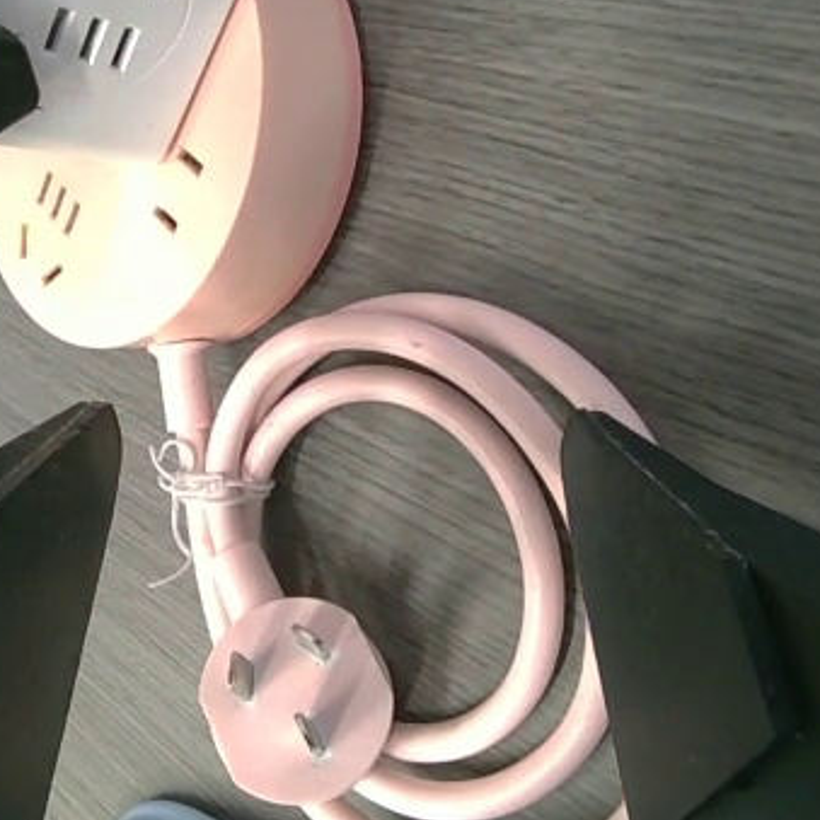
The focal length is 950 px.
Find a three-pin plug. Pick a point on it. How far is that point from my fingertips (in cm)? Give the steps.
Where the fingertips would meet: at (336, 430), depth ≈ 14.9 cm
Three-pin plug: at (293, 695), depth ≈ 18.2 cm
Ahead = object depth - fingertip depth = 18.2 - 14.9 = 3.3 cm
Right of the fingertips ≈ -0.9 cm
Down from the fingertips ≈ 5.5 cm
Total distance = √(ahead² + right² + down²) = √(3.3² + (-0.9)² + 5.5²) = 6.5 cm
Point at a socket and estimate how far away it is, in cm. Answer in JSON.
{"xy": [279, 124], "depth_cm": 17.2}
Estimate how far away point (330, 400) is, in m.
0.189
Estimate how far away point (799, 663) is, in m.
0.071
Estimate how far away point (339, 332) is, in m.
0.181
